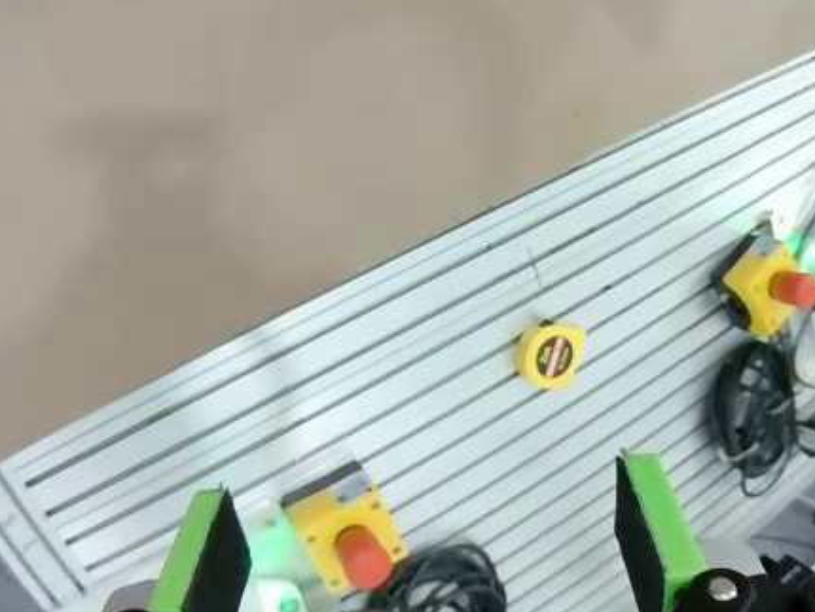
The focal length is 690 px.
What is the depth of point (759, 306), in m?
0.649
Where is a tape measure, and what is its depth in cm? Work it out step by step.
Location: (550, 345)
Edge pixels: (542, 387), (555, 324)
Apparent size = sqrt((555 - 542)**2 + (387 - 324)**2) = 64 px
Physical size ~ 5.8 cm
Distance from the camera = focal length * physical size / apparent size = 690 * 5.8 / 64 = 62.5 cm
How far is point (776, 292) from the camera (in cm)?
63.6
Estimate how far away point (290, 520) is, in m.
0.526
